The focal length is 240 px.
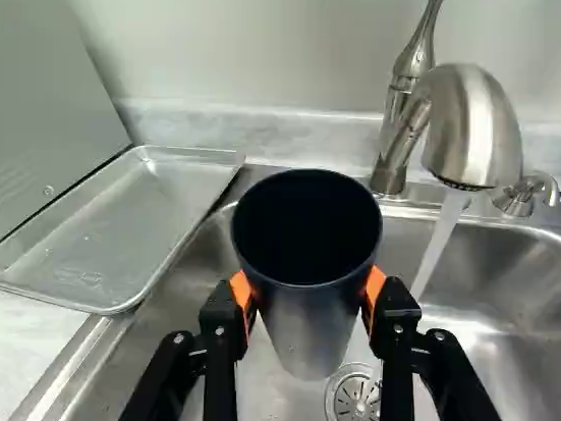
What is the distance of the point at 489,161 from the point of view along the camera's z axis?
119 millimetres

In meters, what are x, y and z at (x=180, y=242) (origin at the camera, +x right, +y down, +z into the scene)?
(-0.118, 0.039, 0.304)

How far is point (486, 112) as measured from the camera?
4.90 inches

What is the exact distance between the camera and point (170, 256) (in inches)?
11.45

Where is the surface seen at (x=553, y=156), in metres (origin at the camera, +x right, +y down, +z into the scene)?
(0.447, -0.090, 0.351)

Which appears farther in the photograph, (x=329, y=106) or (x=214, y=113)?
(x=214, y=113)

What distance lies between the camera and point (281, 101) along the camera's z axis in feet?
1.495

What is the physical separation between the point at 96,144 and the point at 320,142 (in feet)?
1.253

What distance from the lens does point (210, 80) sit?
1.531 feet

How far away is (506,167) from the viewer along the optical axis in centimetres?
11.8

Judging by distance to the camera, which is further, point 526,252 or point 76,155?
point 76,155

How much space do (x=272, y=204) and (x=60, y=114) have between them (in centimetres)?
41.1

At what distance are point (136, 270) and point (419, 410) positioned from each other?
0.448m

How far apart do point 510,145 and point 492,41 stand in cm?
33.5

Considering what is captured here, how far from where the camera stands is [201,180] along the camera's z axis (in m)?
0.457

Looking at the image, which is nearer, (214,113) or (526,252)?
(526,252)

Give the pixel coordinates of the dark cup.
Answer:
(305,326)

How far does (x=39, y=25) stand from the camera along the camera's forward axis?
35.3 cm
